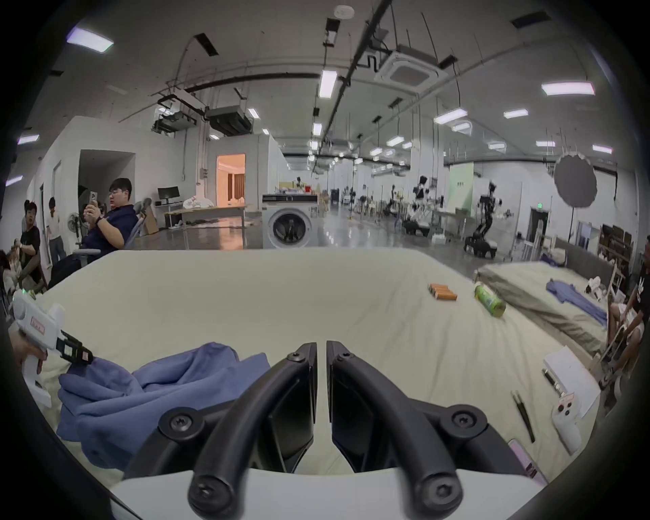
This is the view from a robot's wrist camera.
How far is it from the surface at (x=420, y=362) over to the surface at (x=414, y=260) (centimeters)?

The real-world distance between the surface at (x=420, y=362) and the surface at (x=414, y=260) is approximately 65 cm.

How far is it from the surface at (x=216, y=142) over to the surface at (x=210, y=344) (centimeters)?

The real-world distance between the surface at (x=216, y=142) and the surface at (x=210, y=344) is approximately 773 cm.

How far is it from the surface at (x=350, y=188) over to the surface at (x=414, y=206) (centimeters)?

The real-world distance between the surface at (x=350, y=188) and the surface at (x=414, y=206) is approximately 359 cm.

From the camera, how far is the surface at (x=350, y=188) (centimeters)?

Measured from the camera, the surface at (x=350, y=188) is 752 cm away.

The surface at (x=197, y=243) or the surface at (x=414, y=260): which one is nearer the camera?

Between the surface at (x=197, y=243) and the surface at (x=414, y=260), the one that comes first in depth is the surface at (x=414, y=260).

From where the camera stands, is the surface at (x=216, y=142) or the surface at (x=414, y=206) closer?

Between the surface at (x=216, y=142) and the surface at (x=414, y=206), the one closer to the camera is the surface at (x=414, y=206).

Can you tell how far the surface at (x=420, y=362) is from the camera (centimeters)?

The surface at (x=420, y=362) has a depth from the camera of 29 cm.

